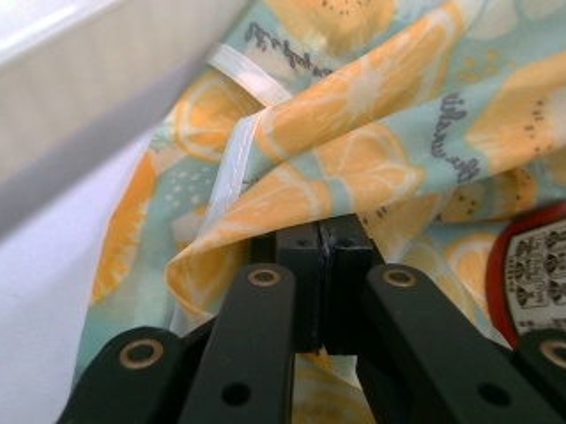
* **the spot at pixel <183, 212> observed depth:** 9.0 centimeters
* **the spot at pixel <73, 205> observed depth:** 10.0 centimeters
* **the spot at pixel <115, 39> observed depth:** 8.7 centimeters
* **the spot at pixel <262, 168> observed depth:** 9.0 centimeters
* **the spot at pixel <156, 69> observed depth:** 10.8 centimeters
